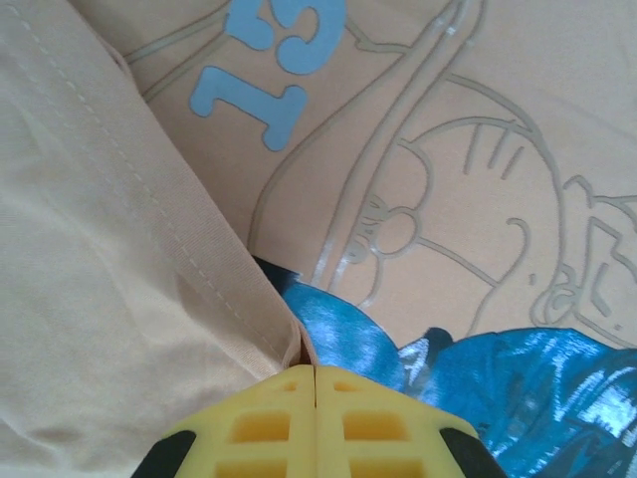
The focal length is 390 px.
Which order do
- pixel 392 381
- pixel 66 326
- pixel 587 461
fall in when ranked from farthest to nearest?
pixel 587 461, pixel 392 381, pixel 66 326

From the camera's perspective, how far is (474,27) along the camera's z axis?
0.108 meters

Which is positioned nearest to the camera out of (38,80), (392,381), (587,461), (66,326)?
(38,80)

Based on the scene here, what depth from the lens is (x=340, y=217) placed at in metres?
0.121

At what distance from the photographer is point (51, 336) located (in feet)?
0.383

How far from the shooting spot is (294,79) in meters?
0.105

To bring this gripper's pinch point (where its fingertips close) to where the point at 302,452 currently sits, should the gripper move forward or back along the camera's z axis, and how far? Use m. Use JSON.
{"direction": "back", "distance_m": 0.035}

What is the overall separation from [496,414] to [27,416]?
17.2cm

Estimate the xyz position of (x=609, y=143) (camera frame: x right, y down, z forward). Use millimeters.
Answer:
(97, -32, 127)

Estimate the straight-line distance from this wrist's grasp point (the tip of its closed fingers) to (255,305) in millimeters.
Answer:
29

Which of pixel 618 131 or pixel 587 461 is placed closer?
pixel 618 131

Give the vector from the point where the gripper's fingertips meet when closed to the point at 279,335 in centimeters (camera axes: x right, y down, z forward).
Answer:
(-1.0, -0.8, 1.8)

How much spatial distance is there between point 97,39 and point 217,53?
0.028 metres

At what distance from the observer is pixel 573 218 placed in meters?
0.135

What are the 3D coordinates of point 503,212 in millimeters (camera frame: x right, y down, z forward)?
(63, -9, 129)

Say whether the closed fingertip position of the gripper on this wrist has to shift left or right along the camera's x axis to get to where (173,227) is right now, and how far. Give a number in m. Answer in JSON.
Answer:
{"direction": "left", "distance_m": 0.037}

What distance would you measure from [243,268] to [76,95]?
58 millimetres

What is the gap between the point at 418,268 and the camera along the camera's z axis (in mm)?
132

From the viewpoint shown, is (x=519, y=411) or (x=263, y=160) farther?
(x=519, y=411)

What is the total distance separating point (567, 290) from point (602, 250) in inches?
0.73

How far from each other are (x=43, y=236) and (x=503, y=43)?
0.141 metres

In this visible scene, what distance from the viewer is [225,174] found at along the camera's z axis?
0.364 feet

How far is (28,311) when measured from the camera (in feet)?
0.371

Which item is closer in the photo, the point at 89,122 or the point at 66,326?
the point at 89,122

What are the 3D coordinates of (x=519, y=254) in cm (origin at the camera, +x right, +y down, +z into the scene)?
(7.2, 0.5, 13.6)

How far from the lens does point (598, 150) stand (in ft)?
0.417

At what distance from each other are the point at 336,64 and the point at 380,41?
0.044 ft
